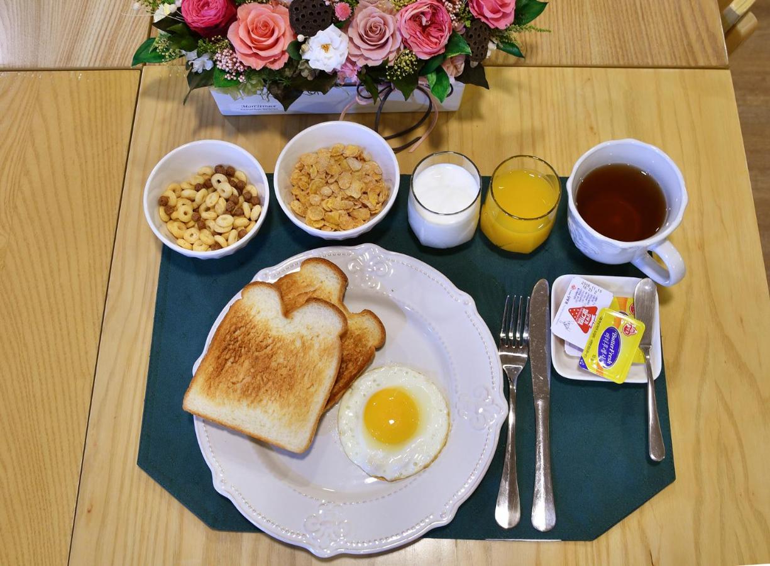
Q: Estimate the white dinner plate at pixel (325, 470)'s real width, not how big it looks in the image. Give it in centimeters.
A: Probably around 25 cm.
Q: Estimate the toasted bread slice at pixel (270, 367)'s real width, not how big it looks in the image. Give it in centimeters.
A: Probably around 11 cm.
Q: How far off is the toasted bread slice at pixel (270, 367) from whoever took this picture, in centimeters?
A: Estimated at 64 cm.
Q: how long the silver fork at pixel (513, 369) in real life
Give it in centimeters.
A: It's about 19 cm long.
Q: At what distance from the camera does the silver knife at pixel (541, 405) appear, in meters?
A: Depth: 0.64 m.
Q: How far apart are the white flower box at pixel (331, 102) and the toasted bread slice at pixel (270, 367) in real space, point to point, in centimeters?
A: It's about 25 cm.
